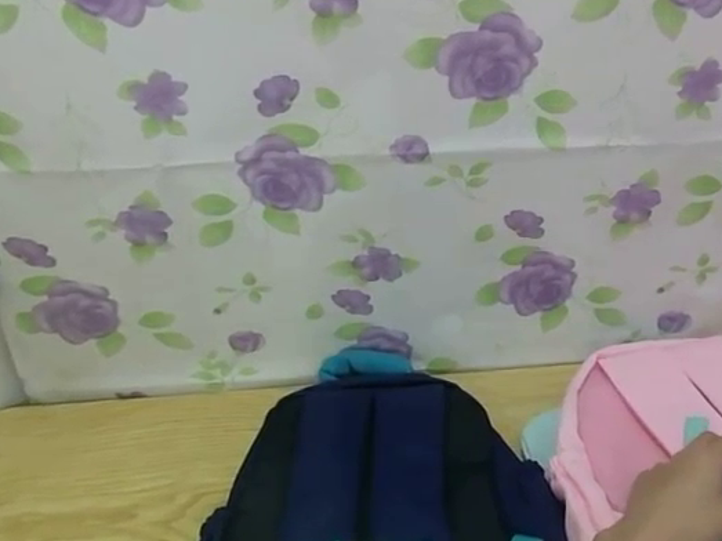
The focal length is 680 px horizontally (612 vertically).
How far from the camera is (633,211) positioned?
624 mm

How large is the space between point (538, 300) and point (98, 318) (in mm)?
441

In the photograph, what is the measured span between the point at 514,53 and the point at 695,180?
0.736ft

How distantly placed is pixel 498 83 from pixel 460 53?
1.73 inches

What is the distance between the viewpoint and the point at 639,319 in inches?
27.82

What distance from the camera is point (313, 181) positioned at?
637 mm

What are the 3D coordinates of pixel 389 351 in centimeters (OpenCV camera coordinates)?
(3.2, 9.8, 75.0)

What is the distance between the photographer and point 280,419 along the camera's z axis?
0.671 metres

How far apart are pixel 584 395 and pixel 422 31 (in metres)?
0.397

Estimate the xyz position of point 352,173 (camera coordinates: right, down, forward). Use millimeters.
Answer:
(-7, -99, 628)

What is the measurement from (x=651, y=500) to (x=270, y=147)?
0.443m

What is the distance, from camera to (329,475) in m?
0.612

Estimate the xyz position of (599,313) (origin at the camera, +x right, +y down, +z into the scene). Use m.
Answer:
(0.258, 0.054, 0.710)

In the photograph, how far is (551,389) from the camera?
0.693 metres

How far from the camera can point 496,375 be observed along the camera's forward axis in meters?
0.743

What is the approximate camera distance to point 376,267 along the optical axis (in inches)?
27.34

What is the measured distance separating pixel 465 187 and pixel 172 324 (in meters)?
0.338

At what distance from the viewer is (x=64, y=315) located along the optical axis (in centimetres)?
73.4
